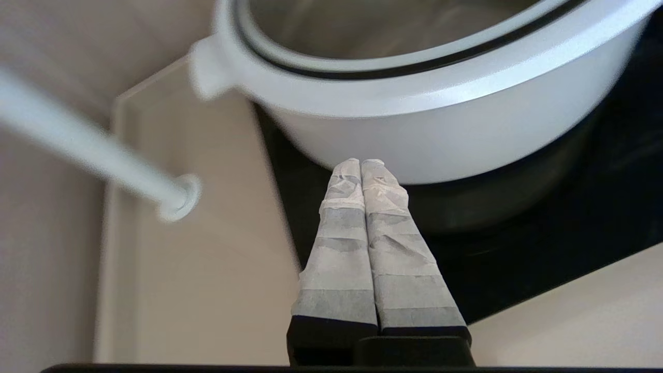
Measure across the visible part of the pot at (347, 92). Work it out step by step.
Actual size ≈ 32.0 cm
Edges: (197, 92), (606, 92)
Size in pixels = 606 - 197 = 409 px
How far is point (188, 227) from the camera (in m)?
0.355
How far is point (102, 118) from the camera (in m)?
0.475
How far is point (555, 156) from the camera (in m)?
0.251
